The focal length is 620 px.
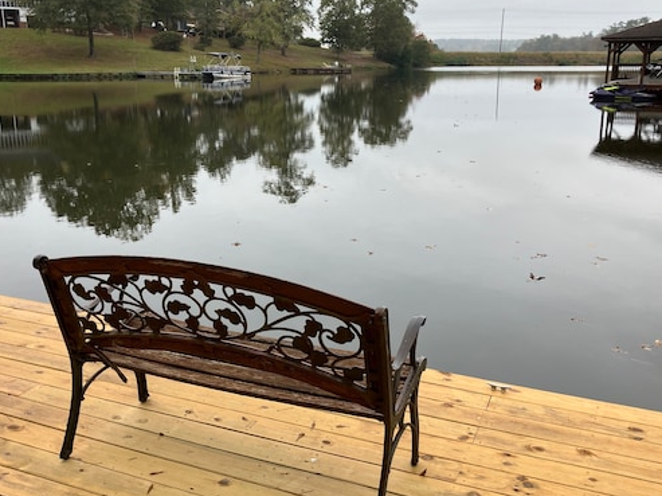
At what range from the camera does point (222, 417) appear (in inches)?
129

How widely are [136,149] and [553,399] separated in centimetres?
1426

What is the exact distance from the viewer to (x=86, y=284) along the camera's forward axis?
681 cm

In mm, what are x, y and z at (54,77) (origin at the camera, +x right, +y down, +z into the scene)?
(-20137, -12410, 44646)

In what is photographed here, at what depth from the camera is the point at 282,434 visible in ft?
10.3

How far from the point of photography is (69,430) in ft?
9.44

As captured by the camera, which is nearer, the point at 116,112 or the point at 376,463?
the point at 376,463

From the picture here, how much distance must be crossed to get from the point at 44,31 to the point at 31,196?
4987cm

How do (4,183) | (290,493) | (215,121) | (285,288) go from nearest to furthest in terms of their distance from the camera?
1. (285,288)
2. (290,493)
3. (4,183)
4. (215,121)

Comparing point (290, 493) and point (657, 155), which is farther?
point (657, 155)

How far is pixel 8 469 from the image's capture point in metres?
2.79

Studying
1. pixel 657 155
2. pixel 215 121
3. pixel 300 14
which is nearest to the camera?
pixel 657 155

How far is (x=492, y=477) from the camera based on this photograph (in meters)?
2.83

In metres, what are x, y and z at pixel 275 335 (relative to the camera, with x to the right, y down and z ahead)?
(-0.53, 0.84, 5.99)

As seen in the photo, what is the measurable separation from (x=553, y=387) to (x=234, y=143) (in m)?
14.2

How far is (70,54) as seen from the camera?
51957mm

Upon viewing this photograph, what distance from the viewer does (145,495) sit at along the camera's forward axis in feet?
8.67

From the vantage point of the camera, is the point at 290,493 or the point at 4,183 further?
the point at 4,183

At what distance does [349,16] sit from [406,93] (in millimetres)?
42352

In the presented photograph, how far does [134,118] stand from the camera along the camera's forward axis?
2226cm

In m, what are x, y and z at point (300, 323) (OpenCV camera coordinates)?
(-0.32, 0.76, 6.29)

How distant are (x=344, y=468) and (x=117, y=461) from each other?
1.06 metres

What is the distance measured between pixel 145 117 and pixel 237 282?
22.1 m
